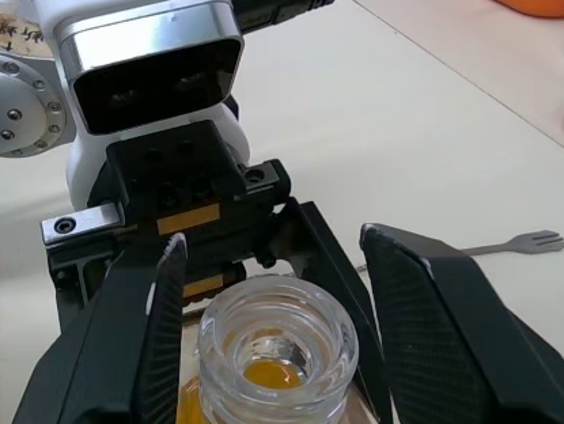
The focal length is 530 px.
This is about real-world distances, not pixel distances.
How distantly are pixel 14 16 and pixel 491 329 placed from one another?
0.212 m

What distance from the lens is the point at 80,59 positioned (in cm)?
10.4

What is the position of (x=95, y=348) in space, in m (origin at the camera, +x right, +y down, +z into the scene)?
(-0.022, 0.016, 0.062)

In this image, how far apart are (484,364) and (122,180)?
0.106 metres

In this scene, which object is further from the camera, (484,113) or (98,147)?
(484,113)

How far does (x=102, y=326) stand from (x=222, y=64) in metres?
0.074

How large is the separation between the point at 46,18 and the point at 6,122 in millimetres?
121

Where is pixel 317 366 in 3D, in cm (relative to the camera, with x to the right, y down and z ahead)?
(0.7, 3.3, 11.4)

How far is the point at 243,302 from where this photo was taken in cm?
12.7

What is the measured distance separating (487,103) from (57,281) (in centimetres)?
39.6

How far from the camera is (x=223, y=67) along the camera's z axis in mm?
122

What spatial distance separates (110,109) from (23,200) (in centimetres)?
26.5

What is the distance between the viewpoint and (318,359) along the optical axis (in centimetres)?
11.5

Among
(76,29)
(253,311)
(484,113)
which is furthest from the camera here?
(484,113)

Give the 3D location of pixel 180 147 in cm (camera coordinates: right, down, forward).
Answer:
(-2.9, -1.8, 15.1)

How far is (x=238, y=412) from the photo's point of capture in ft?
0.340

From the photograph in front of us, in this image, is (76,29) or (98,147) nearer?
(76,29)

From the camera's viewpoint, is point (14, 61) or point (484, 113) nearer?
point (14, 61)

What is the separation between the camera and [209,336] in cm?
11.8

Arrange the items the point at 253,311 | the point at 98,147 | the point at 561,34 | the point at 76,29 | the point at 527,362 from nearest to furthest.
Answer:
the point at 527,362 < the point at 76,29 < the point at 253,311 < the point at 98,147 < the point at 561,34

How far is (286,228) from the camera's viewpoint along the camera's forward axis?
174 millimetres

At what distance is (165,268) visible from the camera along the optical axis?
78 millimetres

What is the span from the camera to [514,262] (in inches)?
12.61
